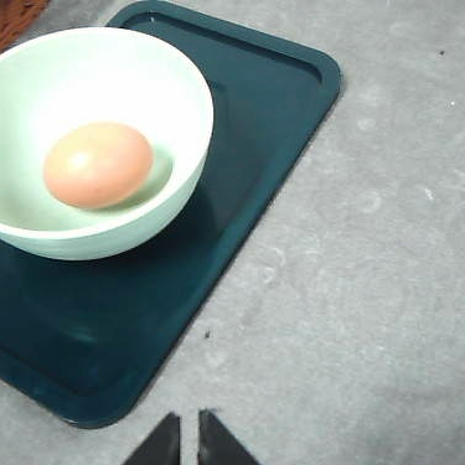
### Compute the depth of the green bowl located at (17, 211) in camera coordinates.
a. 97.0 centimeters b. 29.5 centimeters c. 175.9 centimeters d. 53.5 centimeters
b. 29.5 centimeters

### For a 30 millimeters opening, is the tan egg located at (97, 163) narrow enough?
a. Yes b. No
b. No

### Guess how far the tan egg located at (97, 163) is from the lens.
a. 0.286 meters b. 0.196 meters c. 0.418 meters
a. 0.286 meters

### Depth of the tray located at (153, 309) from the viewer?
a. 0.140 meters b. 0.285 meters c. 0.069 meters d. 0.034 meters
b. 0.285 meters

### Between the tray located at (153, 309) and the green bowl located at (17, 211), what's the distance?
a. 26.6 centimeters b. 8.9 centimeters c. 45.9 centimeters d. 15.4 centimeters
b. 8.9 centimeters

